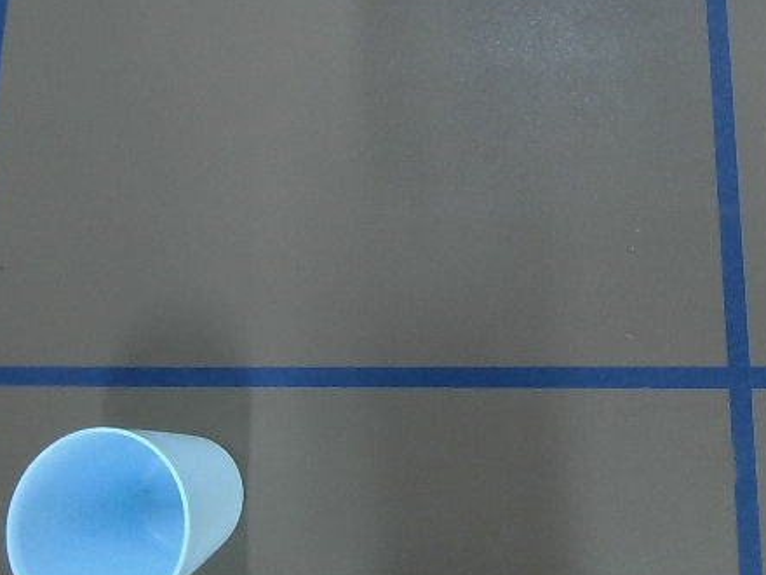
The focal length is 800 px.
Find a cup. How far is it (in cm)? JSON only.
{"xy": [119, 513], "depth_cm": 38.6}
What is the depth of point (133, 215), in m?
0.428
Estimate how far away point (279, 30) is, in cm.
43.6
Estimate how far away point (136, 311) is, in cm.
41.8
